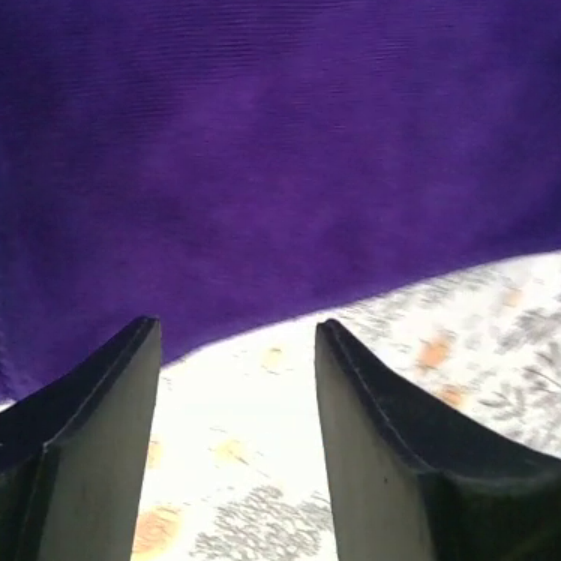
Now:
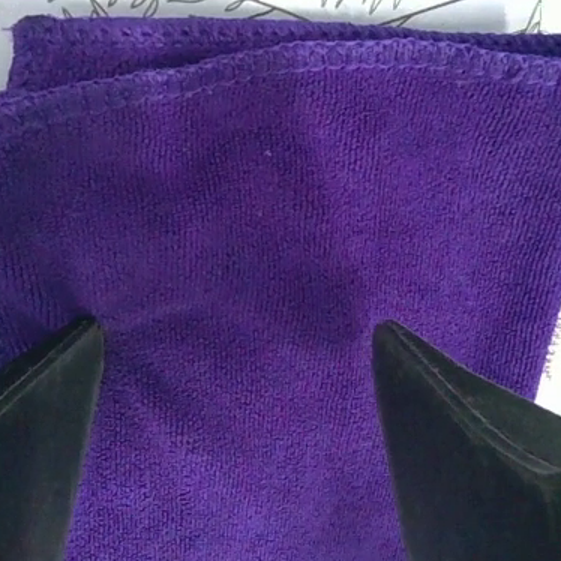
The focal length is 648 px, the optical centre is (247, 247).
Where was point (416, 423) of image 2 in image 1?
on the gripper
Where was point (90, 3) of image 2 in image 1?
out of view
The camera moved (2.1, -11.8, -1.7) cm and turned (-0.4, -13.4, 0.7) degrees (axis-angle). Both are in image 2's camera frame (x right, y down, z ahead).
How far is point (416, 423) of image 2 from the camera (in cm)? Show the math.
Match in image 1: it moves with the camera, so can't triangulate
Depth by eye ≈ 11.5 cm
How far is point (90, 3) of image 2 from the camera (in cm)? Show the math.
Match in image 1: out of view, so can't triangulate
Depth by eye ≈ 12.8 cm
